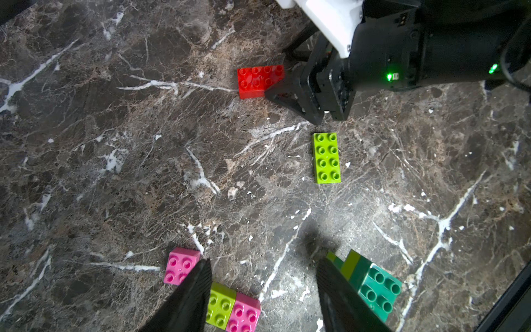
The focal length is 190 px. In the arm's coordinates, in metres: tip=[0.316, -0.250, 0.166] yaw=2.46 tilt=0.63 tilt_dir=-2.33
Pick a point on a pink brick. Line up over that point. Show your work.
Pink brick: pixel (181, 266)
Spot straight below the gripper: (254, 222)
Error right in the picture ~ -0.085 m
Error up in the picture ~ -0.043 m
Picture right, in the arm's axes = (cos(yaw), sin(yaw)) = (cos(2.46), sin(2.46)) = (-0.777, 0.630)
Picture up, in the arm's axes = (-sin(yaw), cos(yaw)) = (-0.630, -0.777)
Move = error right * picture right + error up * picture up = -0.085 * (-0.777, 0.630) + (-0.043) * (-0.630, -0.777) = (0.093, -0.020) m
Goal = tip + move = (0.316, -0.250) + (0.093, -0.020) = (0.409, -0.270) m
Distance to move = sqrt(0.093**2 + (-0.020)**2) = 0.095 m
Lined up to begin with (within 0.02 m)? 0.095 >= 0.02, so no
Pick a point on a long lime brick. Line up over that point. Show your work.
Long lime brick: pixel (326, 157)
Spot straight below the gripper: (254, 222)
Error right in the picture ~ 0.096 m
Error up in the picture ~ 0.079 m
Picture right, in the arm's axes = (cos(yaw), sin(yaw)) = (cos(2.46), sin(2.46)) = (-0.777, 0.630)
Picture up, in the arm's axes = (-sin(yaw), cos(yaw)) = (-0.630, -0.777)
Move = error right * picture right + error up * picture up = 0.096 * (-0.777, 0.630) + 0.079 * (-0.630, -0.777) = (-0.124, -0.001) m
Goal = tip + move = (0.316, -0.250) + (-0.124, -0.001) = (0.192, -0.251) m
Distance to move = sqrt((-0.124)**2 + (-0.001)**2) = 0.124 m
Lined up to begin with (within 0.02 m)? 0.124 >= 0.02, so no
